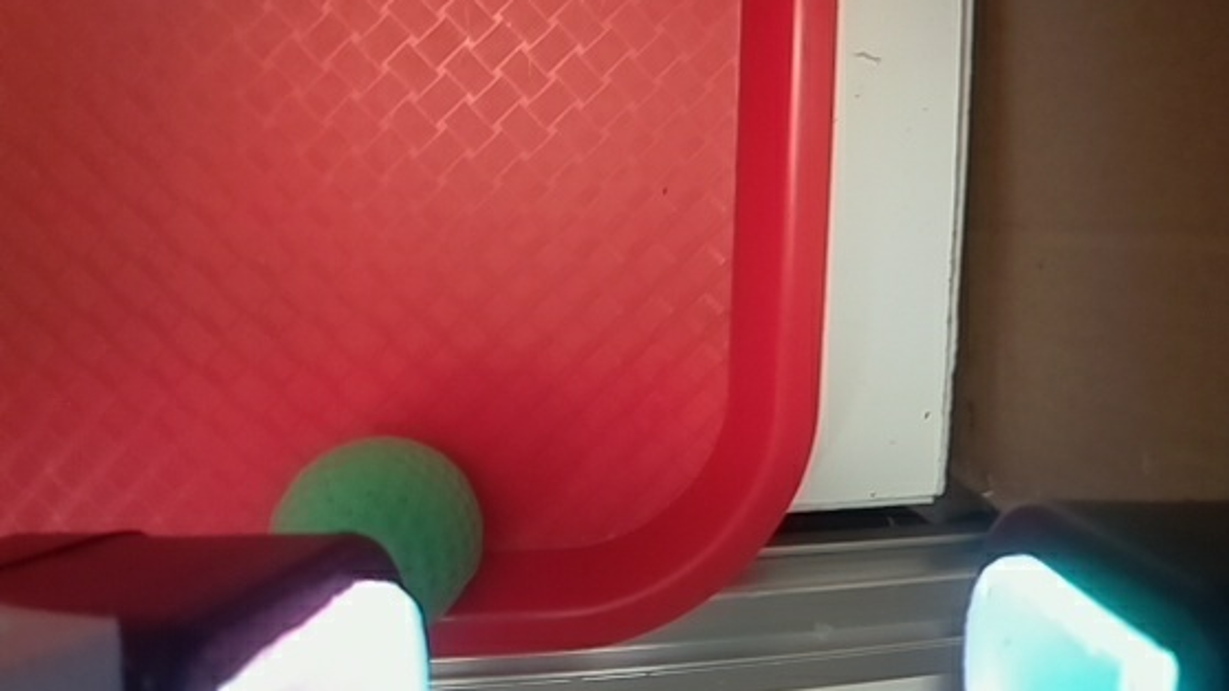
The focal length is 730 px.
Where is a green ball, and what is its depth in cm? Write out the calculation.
Pixel: (388, 491)
Opposite edges: (310, 464), (477, 563)
Size in the image = √((477 − 310)² + (563 − 464)²) = 194 px
Physical size ≈ 3.8 cm
Depth = focal length × physical size ÷ size in the image = 730 × 3.8 ÷ 194 = 14.3 cm
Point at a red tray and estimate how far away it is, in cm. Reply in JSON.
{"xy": [412, 130], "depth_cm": 15.4}
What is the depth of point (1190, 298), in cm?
12.9
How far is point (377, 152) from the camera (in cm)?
15.4
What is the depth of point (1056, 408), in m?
0.165
